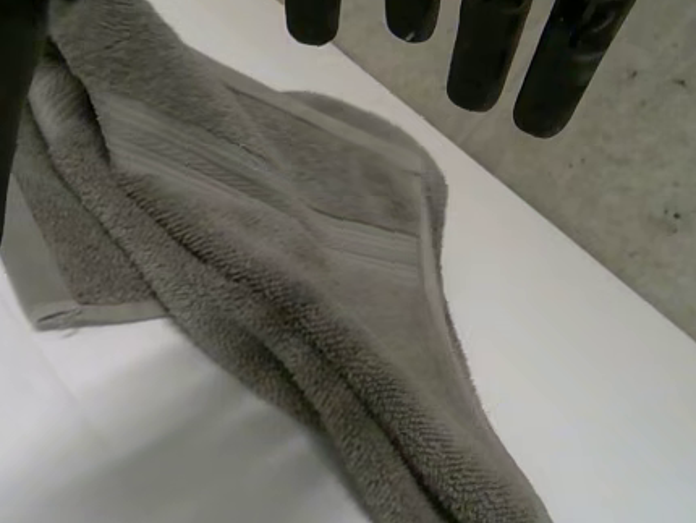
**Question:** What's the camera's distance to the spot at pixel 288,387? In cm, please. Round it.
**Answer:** It's 32cm away.

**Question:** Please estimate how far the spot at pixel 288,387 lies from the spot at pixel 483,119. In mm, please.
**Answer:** Estimated: 461mm.

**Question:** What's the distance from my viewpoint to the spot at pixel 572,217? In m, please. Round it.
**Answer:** It's roughly 0.66m from the lens.

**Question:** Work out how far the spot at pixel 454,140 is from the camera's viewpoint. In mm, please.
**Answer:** That's 712mm.

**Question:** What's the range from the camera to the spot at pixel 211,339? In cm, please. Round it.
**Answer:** It's roughly 32cm from the lens.

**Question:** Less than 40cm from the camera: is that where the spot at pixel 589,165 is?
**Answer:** no

